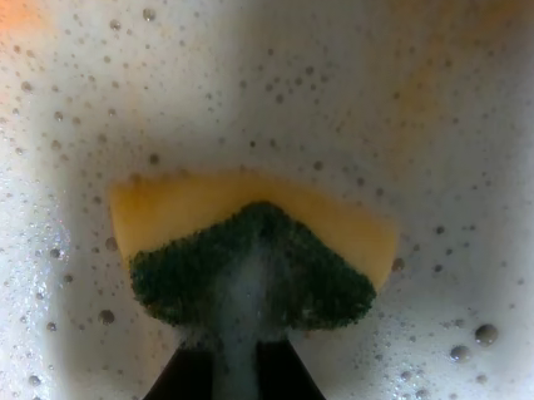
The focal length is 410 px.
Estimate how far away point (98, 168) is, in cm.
8.7
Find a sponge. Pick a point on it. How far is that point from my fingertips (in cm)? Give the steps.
Where the fingertips would meet: at (229, 339), depth ≈ 9.5 cm
Sponge: at (193, 218), depth ≈ 8.8 cm
Forward = object depth - fingertip depth = 8.8 - 9.5 = -0.7 cm
Right of the fingertips ≈ -0.8 cm
Down from the fingertips ≈ -2.9 cm
Distance = √(forward² + right² + down²) = √((-0.7)² + (-0.8)² + (-2.9)²) = 3.1 cm
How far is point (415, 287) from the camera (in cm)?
8.8
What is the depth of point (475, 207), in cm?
8.4
